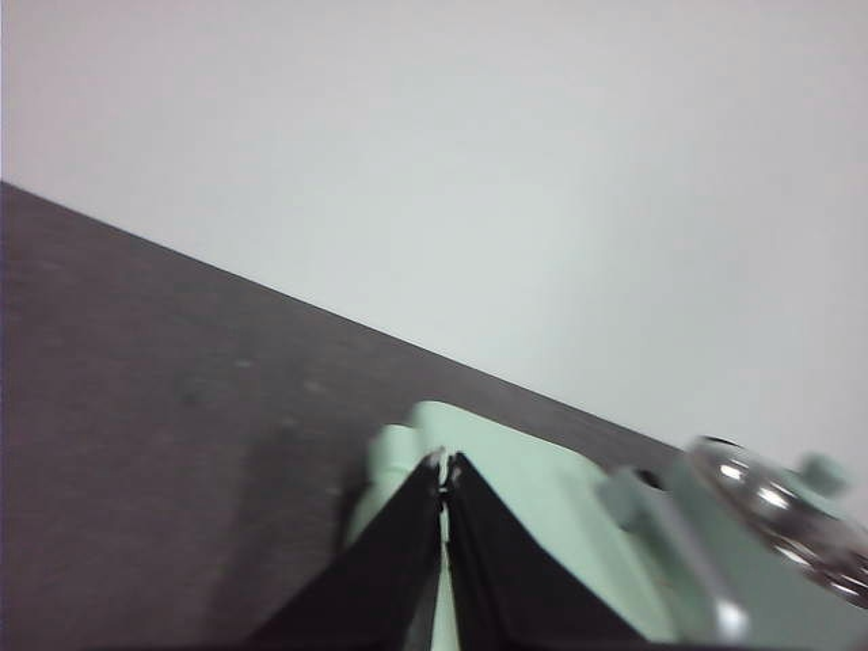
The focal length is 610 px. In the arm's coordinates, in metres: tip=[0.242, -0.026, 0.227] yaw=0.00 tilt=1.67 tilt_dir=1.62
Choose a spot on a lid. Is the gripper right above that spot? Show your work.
Lid: pixel (788, 507)
Going straight down, the gripper lands: below the image
Error right in the image ≈ 0.286 m
Error up in the image ≈ 0.274 m
Image right, in the arm's axes = (cos(yaw), sin(yaw)) = (cos(0.00), sin(0.00)) = (1.000, 0.000)
Image up, in the arm's axes = (-sin(yaw), cos(yaw)) = (0.000, 1.000)
Move = error right × image right + error up × image up = 0.286 × (1.000, 0.000) + 0.274 × (0.000, 1.000) = (0.286, 0.274) m
Goal = tip + move = (0.242, -0.026) + (0.286, 0.274) = (0.528, 0.248) m
Length of the move = √(0.286² + 0.274²) = 0.396 m
Lined up (within 0.02 m)? 0.396 ≥ 0.02, so no
